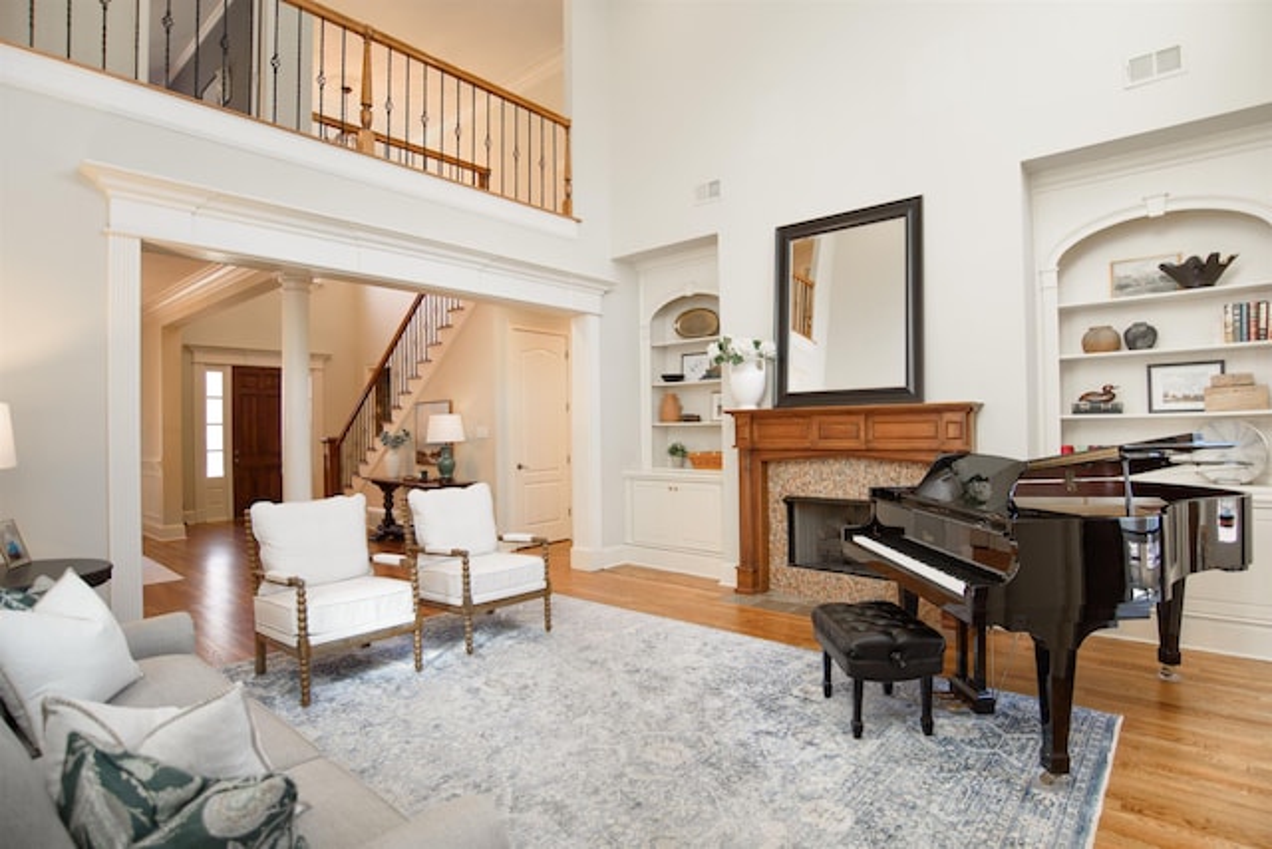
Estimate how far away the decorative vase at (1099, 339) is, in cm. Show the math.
Edges: (1080, 339), (1121, 339)
True size ≈ 26.0 cm
Apparent size = 1121 - 1080 = 41 px
Focal length ≈ 680 px
Distance from the camera = focal length × true size / apparent size = 680 × 26.0 / 41 = 431.2 cm
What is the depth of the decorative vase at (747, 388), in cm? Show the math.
Edges: (747, 361), (747, 409)
True size ≈ 37.7 cm
Apparent size = 409 - 361 = 48 px
Distance from the camera = focal length × true size / apparent size = 680 × 37.7 / 48 = 534.1 cm
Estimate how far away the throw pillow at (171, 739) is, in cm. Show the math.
Edges: (43, 745), (257, 732)
True size ≈ 35.0 cm
Apparent size = √((257 - 43)² + (745 - 732)²) = 214 px
Distance from the camera = focal length × true size / apparent size = 680 × 35.0 / 214 = 111.2 cm
